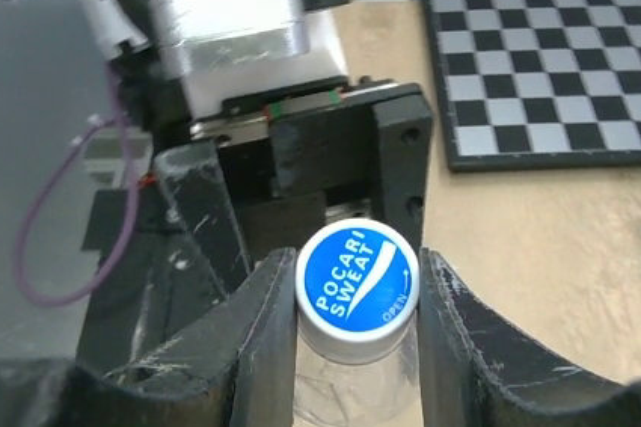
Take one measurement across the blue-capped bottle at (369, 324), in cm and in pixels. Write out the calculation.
Physical span ≈ 1.8 cm
Edges: (298, 324), (413, 325)
Span in pixels = √((413 − 298)² + (325 − 324)²) = 115 px
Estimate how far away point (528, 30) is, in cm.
66.8
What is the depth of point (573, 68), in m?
0.633
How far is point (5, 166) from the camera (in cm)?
57.5
